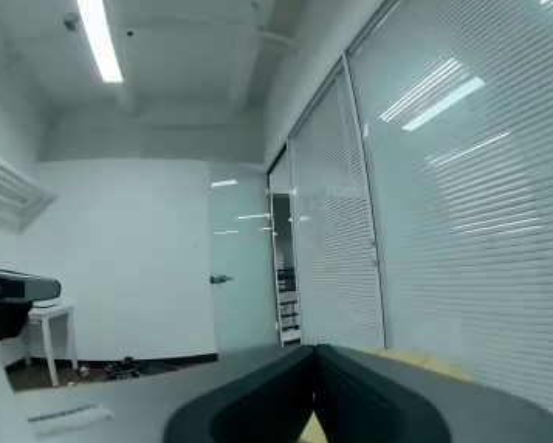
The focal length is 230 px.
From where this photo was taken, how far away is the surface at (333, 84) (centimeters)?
138.1 centimeters
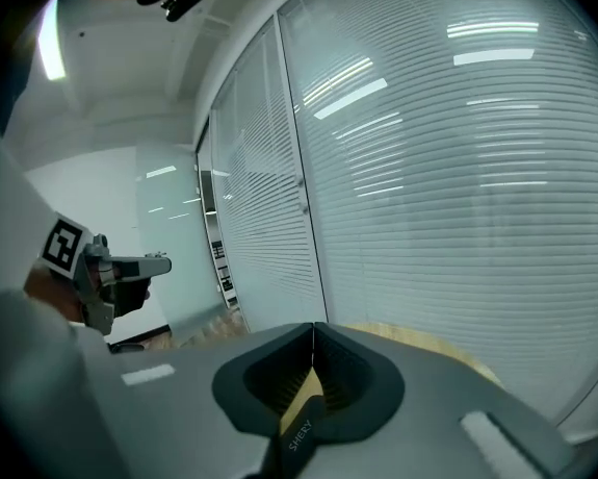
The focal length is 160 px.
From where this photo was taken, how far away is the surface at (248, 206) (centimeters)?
83.8 centimeters
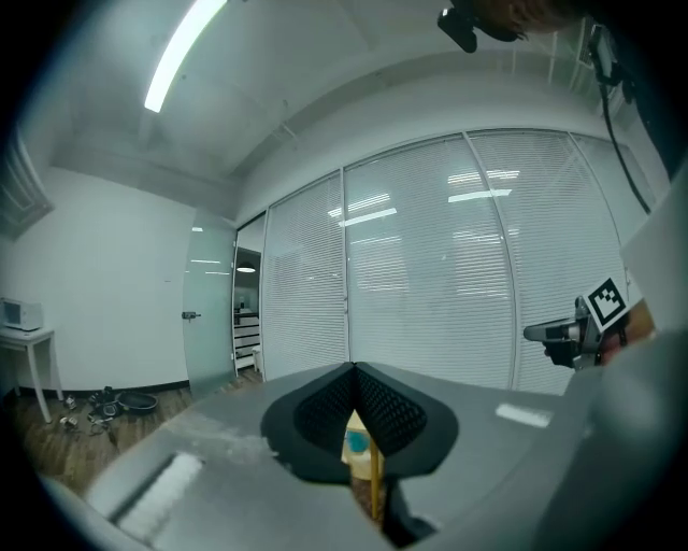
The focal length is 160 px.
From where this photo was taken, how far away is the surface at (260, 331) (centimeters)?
168.5 centimeters
